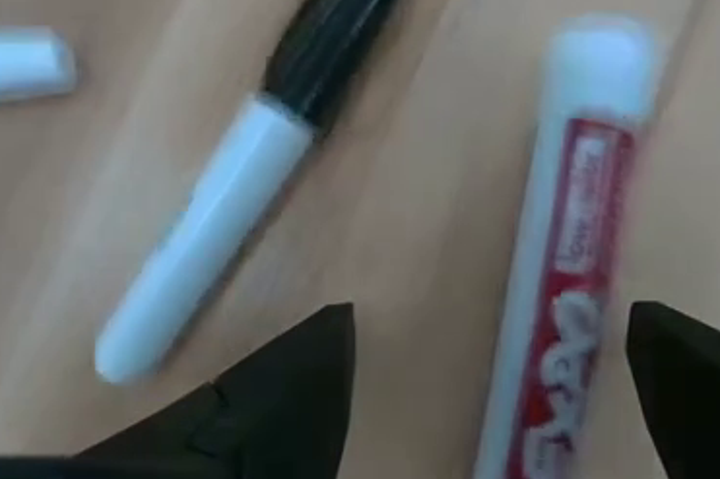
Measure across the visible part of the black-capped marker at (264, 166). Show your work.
Real size ≈ 1.2 cm
Edge pixels: (221, 140), (289, 181)
Apparent size = √((289 − 221)² + (181 − 140)²) = 79 px
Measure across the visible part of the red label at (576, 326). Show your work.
Real size ≈ 1.0 cm
Edge pixels: (536, 319), (601, 331)
Apparent size = √((601 − 536)² + (331 − 319)²) = 66 px
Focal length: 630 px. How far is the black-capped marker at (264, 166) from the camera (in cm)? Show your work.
Depth = focal length × real size / apparent size = 630 × 1.2 / 79 = 9.6 cm
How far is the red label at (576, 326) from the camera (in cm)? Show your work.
Depth = focal length × real size / apparent size = 630 × 1.0 / 66 = 9.5 cm
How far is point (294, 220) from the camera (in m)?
0.107
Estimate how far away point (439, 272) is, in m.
0.109
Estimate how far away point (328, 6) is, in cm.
10.1
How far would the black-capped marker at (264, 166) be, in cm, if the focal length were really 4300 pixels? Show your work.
Depth = focal length × real size / apparent size = 4300 × 1.2 / 79 = 65.3 cm
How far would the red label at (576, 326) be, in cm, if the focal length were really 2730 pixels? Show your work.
Depth = focal length × real size / apparent size = 2730 × 1.0 / 66 = 41.4 cm
